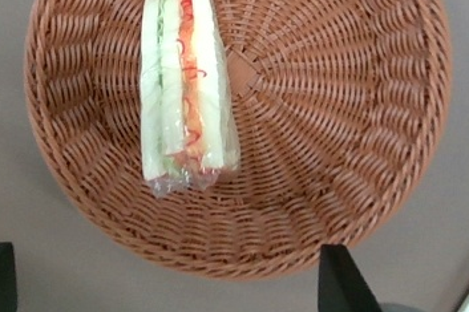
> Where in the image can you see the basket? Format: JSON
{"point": [352, 0]}
